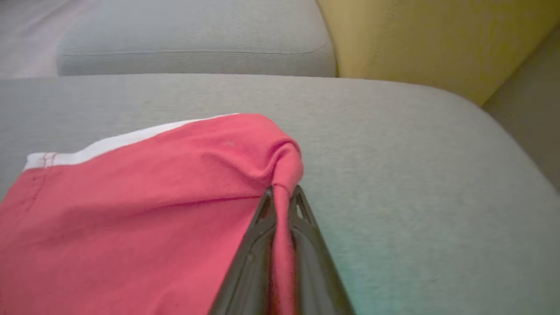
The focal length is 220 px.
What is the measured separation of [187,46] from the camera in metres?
0.382

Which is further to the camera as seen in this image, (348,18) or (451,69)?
(348,18)

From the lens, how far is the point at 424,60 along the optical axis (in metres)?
0.346

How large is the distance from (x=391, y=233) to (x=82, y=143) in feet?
0.873

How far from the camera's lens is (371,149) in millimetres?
201

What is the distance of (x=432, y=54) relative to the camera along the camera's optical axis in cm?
33.7

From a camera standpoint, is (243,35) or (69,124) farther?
(243,35)

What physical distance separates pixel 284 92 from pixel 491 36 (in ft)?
1.157

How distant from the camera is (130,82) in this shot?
25.5 cm

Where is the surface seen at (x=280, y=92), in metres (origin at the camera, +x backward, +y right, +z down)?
(-0.251, 0.000, -0.097)

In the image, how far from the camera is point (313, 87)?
263 mm

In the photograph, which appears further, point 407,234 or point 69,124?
point 69,124

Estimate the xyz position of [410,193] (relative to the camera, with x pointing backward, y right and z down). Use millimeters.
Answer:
(-175, 106, 14)

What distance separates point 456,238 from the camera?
0.509ft

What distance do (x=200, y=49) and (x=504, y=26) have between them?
0.489 metres

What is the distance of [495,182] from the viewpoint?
0.636ft

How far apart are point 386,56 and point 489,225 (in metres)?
0.306
